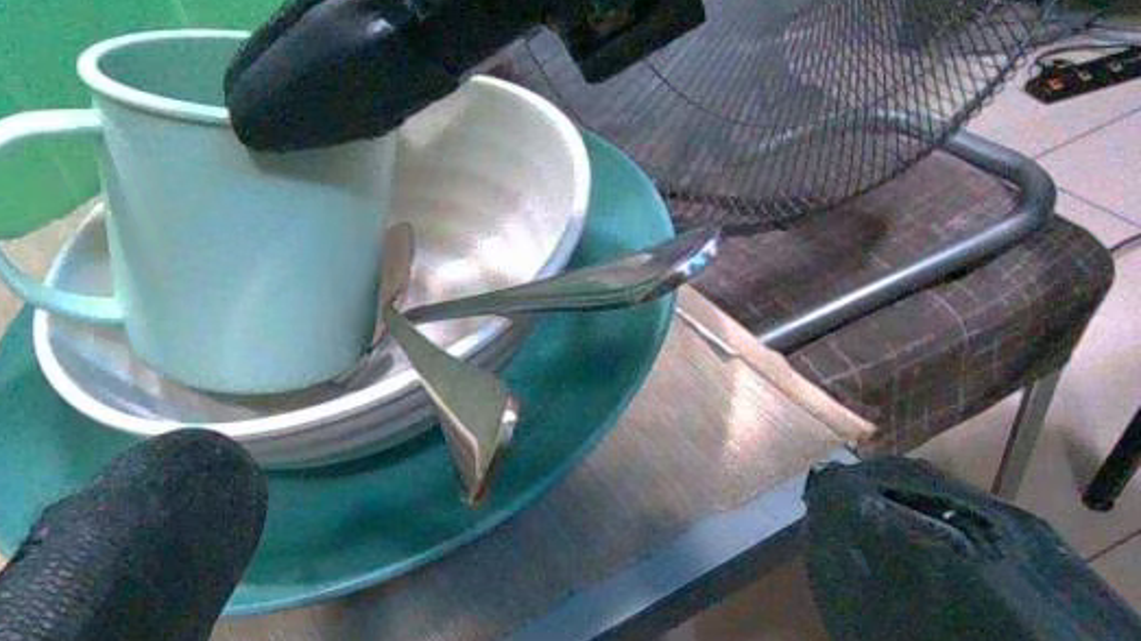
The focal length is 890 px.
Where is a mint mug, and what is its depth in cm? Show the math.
Location: (241, 251)
Endpoints: (28, 111), (374, 292)
Size in the image = √((374 - 28)² + (292 - 111)²) = 390 px
Real size ≈ 8.9 cm
Distance = focal length · real size / size in the image = 890 · 8.9 / 390 = 20.3 cm
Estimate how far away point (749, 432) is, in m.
0.23
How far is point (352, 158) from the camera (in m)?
0.20
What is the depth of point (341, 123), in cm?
17.2
